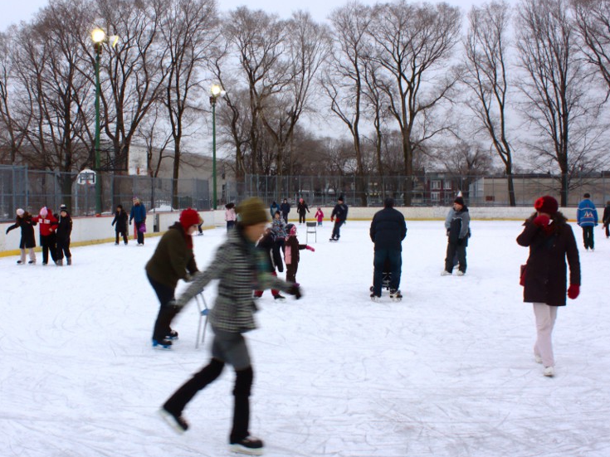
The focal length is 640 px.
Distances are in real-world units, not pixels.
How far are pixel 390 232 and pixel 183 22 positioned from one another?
3216 cm

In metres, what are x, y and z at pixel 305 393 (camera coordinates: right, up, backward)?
(0.00, -1.30, -5.07)

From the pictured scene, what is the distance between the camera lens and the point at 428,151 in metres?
49.0

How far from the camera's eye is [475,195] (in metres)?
41.3

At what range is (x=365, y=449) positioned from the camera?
3987 millimetres

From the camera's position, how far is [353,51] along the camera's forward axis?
45.5 metres

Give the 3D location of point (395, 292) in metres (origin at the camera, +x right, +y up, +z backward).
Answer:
(1.34, -0.95, -9.67)

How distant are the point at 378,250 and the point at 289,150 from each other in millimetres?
47688

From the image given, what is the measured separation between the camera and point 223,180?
72.1m

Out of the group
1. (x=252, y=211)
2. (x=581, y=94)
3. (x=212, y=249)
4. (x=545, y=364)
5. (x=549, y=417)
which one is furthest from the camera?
(x=581, y=94)

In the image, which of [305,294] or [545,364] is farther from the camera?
[305,294]

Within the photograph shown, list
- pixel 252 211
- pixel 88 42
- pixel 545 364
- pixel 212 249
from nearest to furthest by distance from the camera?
pixel 252 211 < pixel 545 364 < pixel 212 249 < pixel 88 42

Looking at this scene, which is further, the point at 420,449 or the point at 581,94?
the point at 581,94

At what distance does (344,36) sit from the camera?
4528cm

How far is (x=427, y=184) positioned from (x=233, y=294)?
39.6m

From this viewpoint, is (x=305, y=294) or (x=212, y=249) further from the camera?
(x=212, y=249)

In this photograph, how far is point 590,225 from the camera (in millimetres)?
17700

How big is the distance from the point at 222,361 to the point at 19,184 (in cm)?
1628

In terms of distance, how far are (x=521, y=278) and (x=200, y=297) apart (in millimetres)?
3952

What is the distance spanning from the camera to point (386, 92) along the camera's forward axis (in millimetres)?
45672

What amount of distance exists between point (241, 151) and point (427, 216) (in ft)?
67.4

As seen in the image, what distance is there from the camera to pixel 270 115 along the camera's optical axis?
4868cm

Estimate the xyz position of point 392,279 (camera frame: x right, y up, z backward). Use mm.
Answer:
(1290, -752, -9659)
